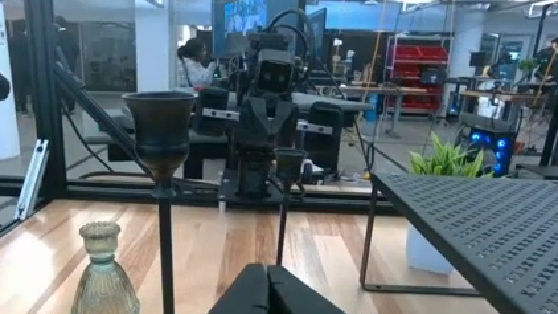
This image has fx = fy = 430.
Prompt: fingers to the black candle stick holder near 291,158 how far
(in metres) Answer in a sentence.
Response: Measured at the fingertips, my distance to the black candle stick holder near 291,158 is 0.300 m.

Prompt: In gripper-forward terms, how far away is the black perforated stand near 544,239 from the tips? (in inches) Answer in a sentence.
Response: For the fingertips to be even with the black perforated stand near 544,239, the arm must advance 6.9 in.

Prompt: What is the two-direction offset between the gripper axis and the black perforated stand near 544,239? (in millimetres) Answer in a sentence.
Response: The sideways and vertical offset from the gripper's axis to the black perforated stand near 544,239 is 210 mm right and 67 mm down.

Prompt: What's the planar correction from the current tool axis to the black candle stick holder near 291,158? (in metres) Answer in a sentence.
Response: To line the gripper up with the black candle stick holder near 291,158 in its own frame, it should move 0.050 m right and 0.039 m down.

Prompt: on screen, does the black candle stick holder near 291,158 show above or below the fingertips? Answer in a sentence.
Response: The black candle stick holder near 291,158 appears above the fingertips in the image.

